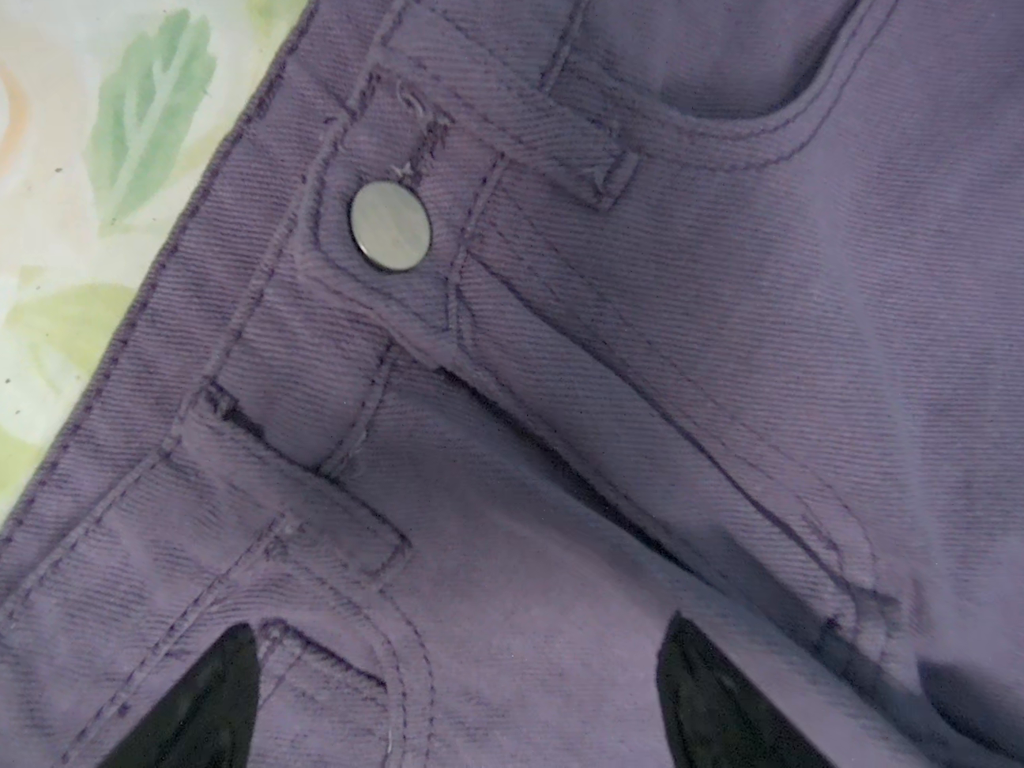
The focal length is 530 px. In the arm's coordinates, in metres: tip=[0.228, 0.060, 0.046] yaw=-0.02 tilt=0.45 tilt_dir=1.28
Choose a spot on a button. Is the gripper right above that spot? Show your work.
Button: pixel (389, 227)
Where the gripper would land: (447, 549)
Offset right in the picture ≈ -0.012 m
Offset up in the picture ≈ 0.069 m
Picture right, in the arm's axes = (cos(yaw), sin(yaw)) = (cos(-0.02), sin(-0.02)) = (1.000, -0.020)
Picture up, in the arm's axes = (-sin(yaw), cos(yaw)) = (0.020, 1.000)
Move = offset right × picture right + offset up × picture up = -0.012 × (1.000, -0.020) + 0.069 × (0.020, 1.000) = (-0.011, 0.069) m
Goal = tip + move = (0.228, 0.060) + (-0.011, 0.069) = (0.217, 0.129) m
Length of the move = √((-0.011)² + 0.069²) = 0.070 m
Lined up (within 0.02 m)? 0.070 ≥ 0.02, so no
